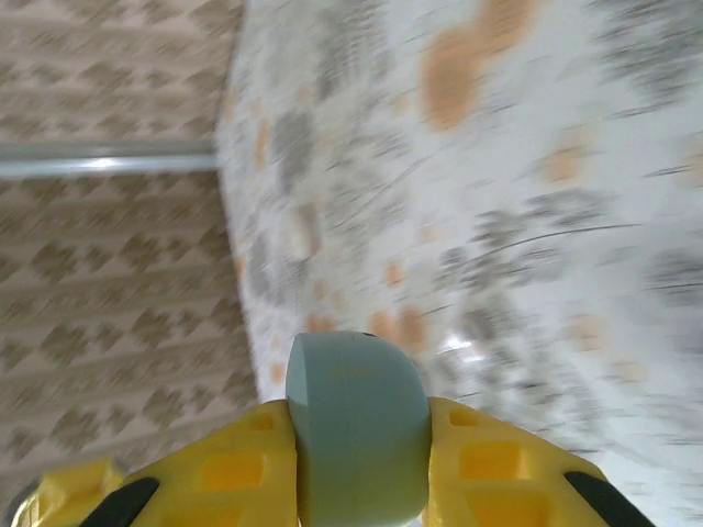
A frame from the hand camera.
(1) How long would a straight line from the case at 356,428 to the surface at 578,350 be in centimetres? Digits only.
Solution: 11.8
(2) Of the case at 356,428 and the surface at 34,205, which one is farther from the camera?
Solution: surface at 34,205
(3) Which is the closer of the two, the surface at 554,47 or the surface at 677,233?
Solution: surface at 677,233
